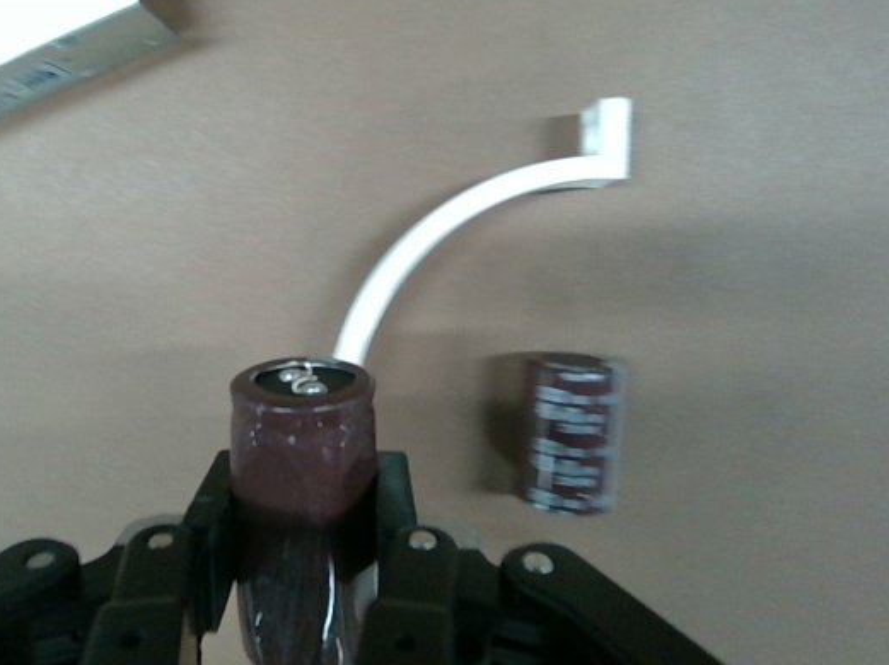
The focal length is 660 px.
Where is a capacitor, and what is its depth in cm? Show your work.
Position in the image: (574, 408)
Opposite edges: (525, 432), (617, 435)
Span in pixels = √((617 - 525)² + (435 - 432)²) = 92 px
Actual span ≈ 2.8 cm
Distance from the camera = focal length · actual span / span in pixels = 660 · 2.8 / 92 = 20.1 cm
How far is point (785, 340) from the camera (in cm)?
22.5
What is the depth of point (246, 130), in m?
0.228
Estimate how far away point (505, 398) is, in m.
0.230
